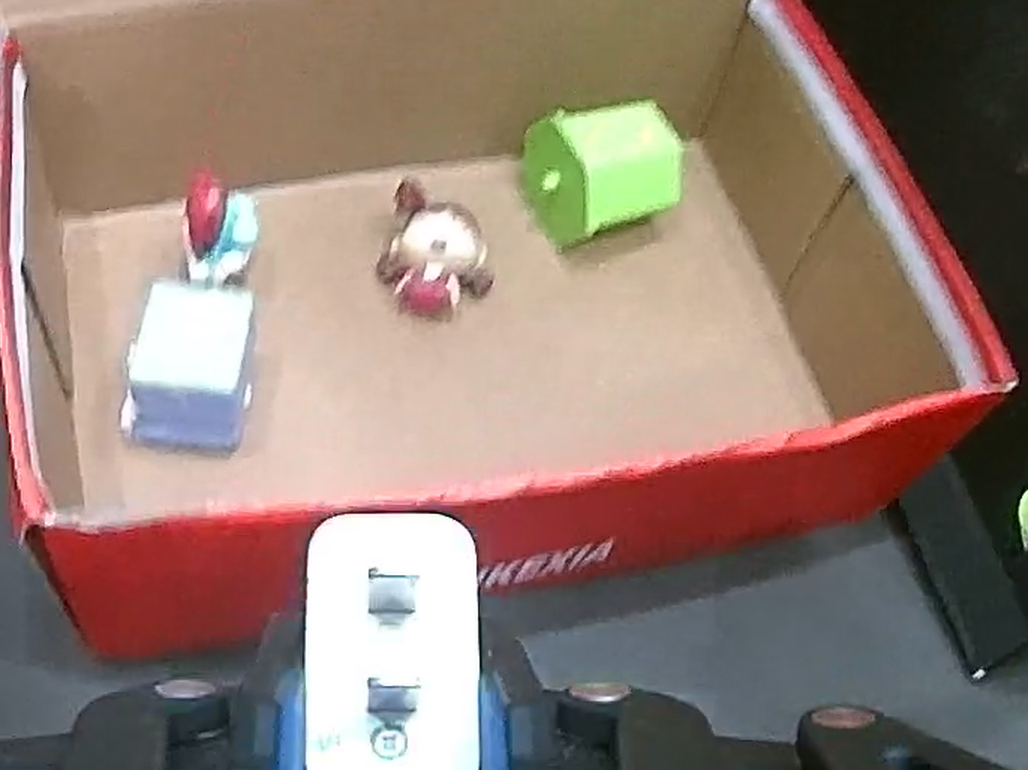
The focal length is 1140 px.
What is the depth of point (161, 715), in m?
0.097
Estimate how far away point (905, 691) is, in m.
0.332
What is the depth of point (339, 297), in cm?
46.8
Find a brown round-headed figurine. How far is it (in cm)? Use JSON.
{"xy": [433, 262], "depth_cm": 45.2}
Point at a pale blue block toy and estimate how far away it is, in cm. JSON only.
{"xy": [189, 373], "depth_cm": 39.5}
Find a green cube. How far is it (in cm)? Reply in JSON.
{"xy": [604, 173], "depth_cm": 44.9}
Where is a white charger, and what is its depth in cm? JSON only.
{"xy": [390, 664], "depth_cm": 12.4}
